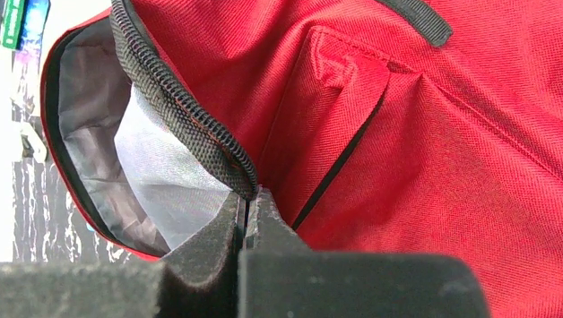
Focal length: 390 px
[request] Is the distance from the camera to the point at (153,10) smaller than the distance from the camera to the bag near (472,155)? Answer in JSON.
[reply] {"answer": true}
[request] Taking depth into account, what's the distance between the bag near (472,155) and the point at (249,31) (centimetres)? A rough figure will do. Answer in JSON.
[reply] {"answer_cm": 13}
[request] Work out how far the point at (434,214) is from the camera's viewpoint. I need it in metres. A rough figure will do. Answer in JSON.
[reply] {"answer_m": 0.22}
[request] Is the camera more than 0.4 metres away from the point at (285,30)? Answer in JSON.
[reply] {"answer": false}
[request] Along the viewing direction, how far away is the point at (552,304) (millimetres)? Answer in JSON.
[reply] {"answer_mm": 190}
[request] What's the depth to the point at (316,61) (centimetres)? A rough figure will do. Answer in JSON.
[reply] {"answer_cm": 19}
